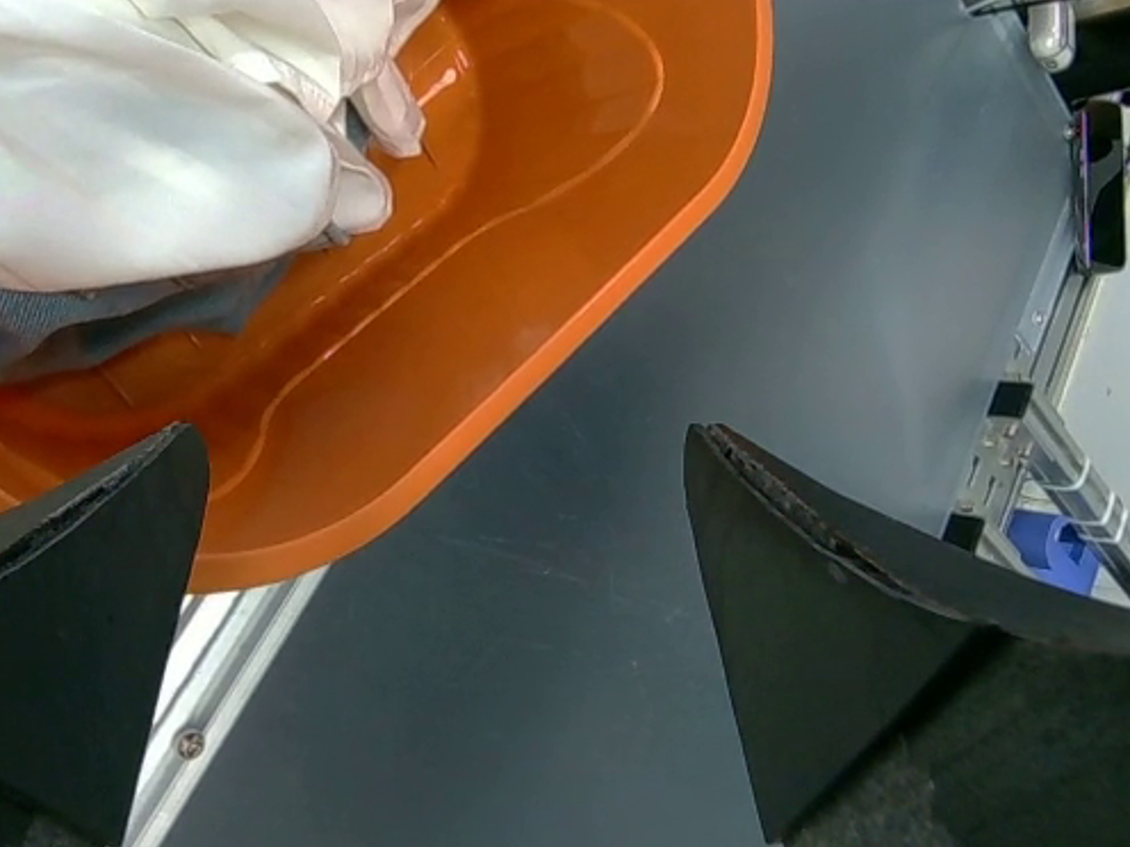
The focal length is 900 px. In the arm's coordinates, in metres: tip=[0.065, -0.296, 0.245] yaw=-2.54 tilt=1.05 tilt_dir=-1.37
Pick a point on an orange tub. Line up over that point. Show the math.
Orange tub: at (591, 80)
Going straight down, the gripper lands at: (143, 405)
Error right in the image ≈ 0.146 m
Error up in the image ≈ 0.126 m
Image right, in the arm's axes = (cos(yaw), sin(yaw)) = (cos(-2.54), sin(-2.54)) = (-0.824, -0.566)
Image up, in the arm's axes = (-sin(yaw), cos(yaw)) = (0.566, -0.824)
Move = error right · image right + error up · image up = 0.146 · (-0.824, -0.566) + 0.126 · (0.566, -0.824) = (-0.049, -0.186) m
Goal = tip + move = (0.065, -0.296) + (-0.049, -0.186) = (0.016, -0.482) m
Distance to move = √((-0.049)² + (-0.186)²) = 0.192 m
Lined up already (within 0.02 m)? 0.192 ≥ 0.02, so no
